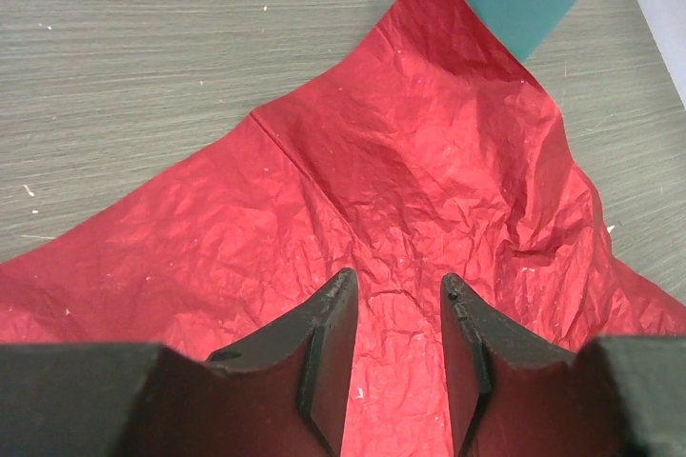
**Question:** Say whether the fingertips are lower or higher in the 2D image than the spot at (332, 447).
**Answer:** Higher.

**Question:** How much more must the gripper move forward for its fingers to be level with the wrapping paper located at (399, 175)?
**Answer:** Approximately 24.1 centimetres.

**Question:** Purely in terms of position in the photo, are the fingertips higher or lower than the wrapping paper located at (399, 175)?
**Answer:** Lower.

